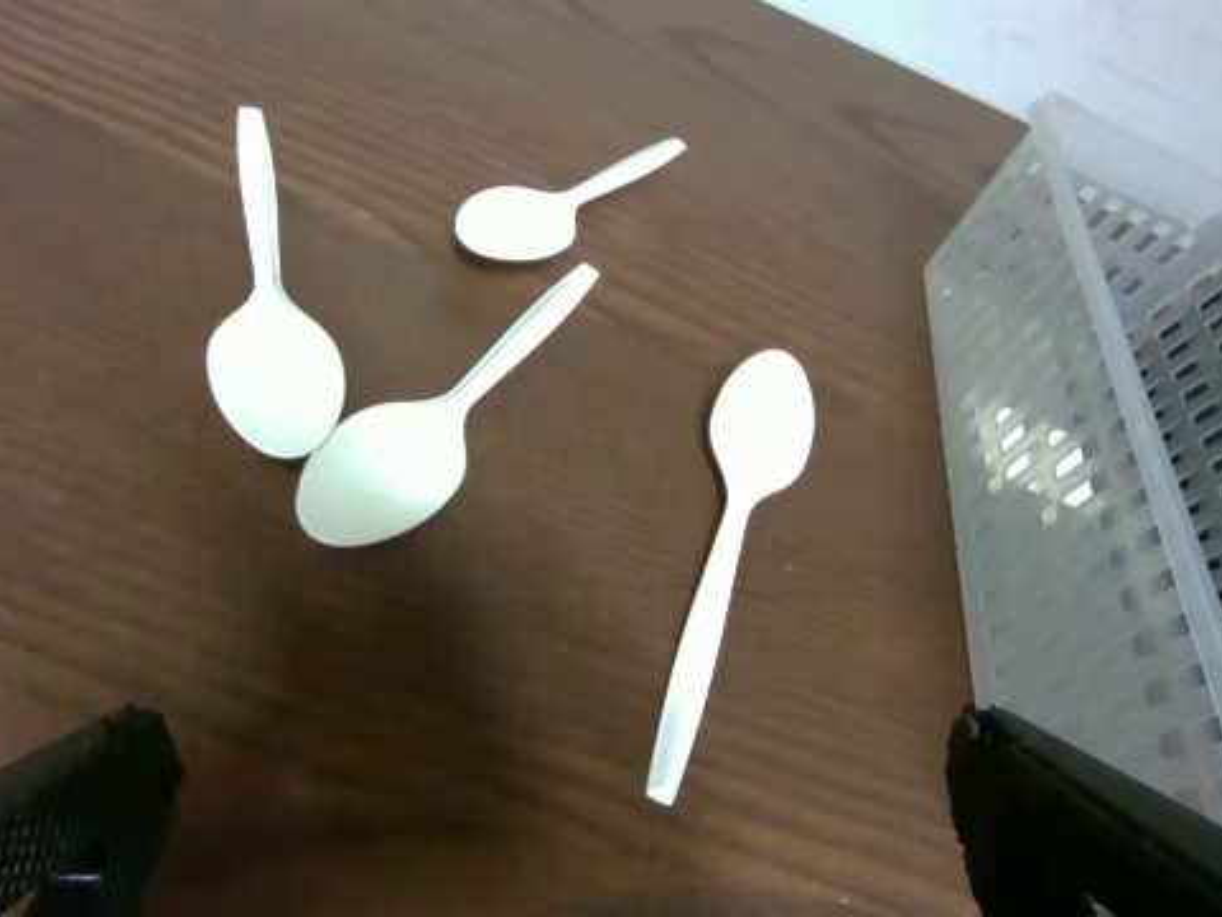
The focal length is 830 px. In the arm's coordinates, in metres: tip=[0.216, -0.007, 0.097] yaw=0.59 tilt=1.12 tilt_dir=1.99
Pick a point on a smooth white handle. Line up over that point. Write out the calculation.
Smooth white handle: at (709, 612)
Going straight down, the gripper lands at: (374, 898)
Error right in the picture ≈ 0.090 m
Error up in the picture ≈ 0.083 m
Picture right, in the arm's axes = (cos(yaw), sin(yaw)) = (cos(0.59), sin(0.59)) = (0.831, 0.556)
Picture up, in the arm's axes = (-sin(yaw), cos(yaw)) = (-0.556, 0.831)
Move = error right × picture right + error up × picture up = 0.090 × (0.831, 0.556) + 0.083 × (-0.556, 0.831) = (0.029, 0.119) m
New position = tip + move = (0.216, -0.007) + (0.029, 0.119) = (0.245, 0.112) m
Distance to move = √(0.029² + 0.119²) = 0.122 m
Already lined up (within 0.02 m)? 0.122 ≥ 0.02, so no
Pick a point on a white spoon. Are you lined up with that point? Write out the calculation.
White spoon: at (765, 398)
Going straight down, the gripper lands at: (374, 898)
Error right in the picture ≈ 0.116 m
Error up in the picture ≈ 0.166 m
Picture right, in the arm's axes = (cos(yaw), sin(yaw)) = (cos(0.59), sin(0.59)) = (0.831, 0.556)
Picture up, in the arm's axes = (-sin(yaw), cos(yaw)) = (-0.556, 0.831)
Move = error right × picture right + error up × picture up = 0.116 × (0.831, 0.556) + 0.166 × (-0.556, 0.831) = (0.004, 0.202) m
New position = tip + move = (0.216, -0.007) + (0.004, 0.202) = (0.220, 0.195) m
Distance to move = √(0.004² + 0.202²) = 0.202 m
Lined up (within 0.02 m)? 0.202 ≥ 0.02, so no
